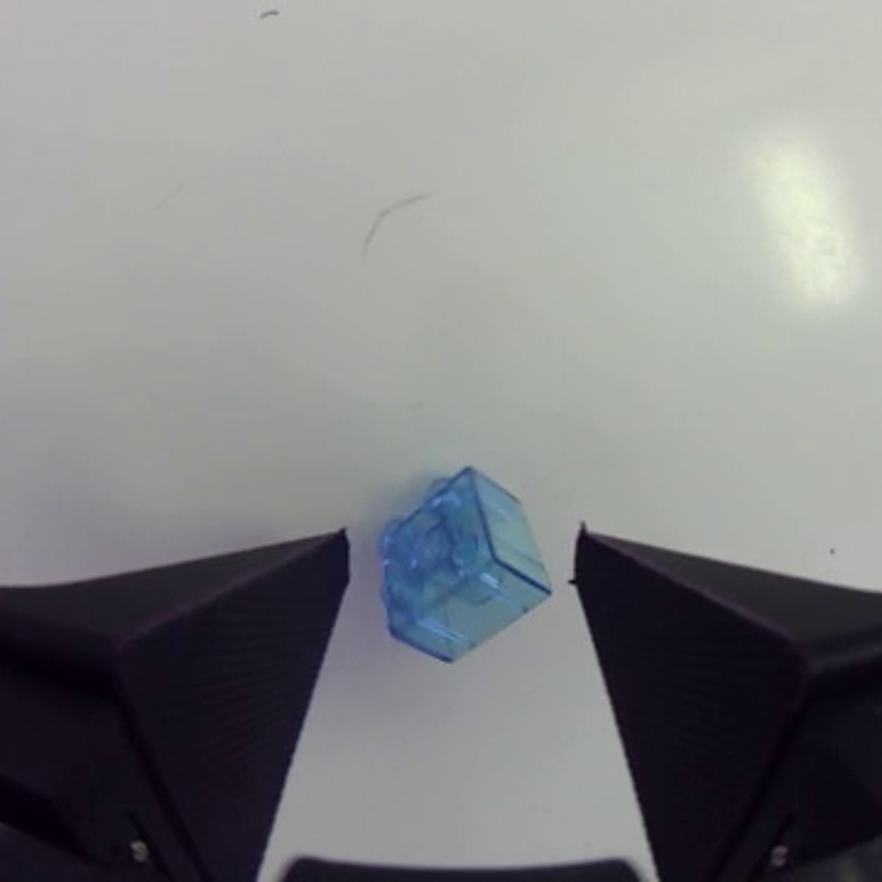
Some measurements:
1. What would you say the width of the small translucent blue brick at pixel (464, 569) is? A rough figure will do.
4 cm
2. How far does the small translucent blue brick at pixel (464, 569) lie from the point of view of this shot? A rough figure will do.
12 cm
